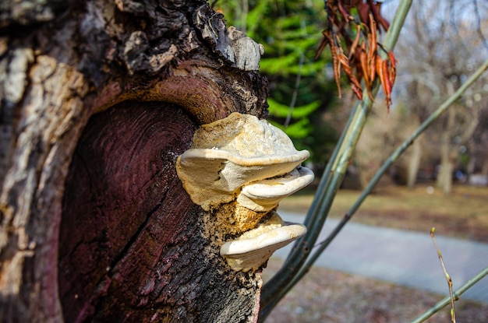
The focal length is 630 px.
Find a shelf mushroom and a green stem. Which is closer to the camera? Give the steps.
Shelf mushroom: pixel (245, 176), depth ≈ 57.8 cm
Green stem: pixel (403, 149), depth ≈ 84.2 cm
Comparison: 57.8 < 84.2
Answer: shelf mushroom
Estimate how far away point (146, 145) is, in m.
0.567
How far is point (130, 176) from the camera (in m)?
0.556
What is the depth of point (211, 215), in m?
0.600
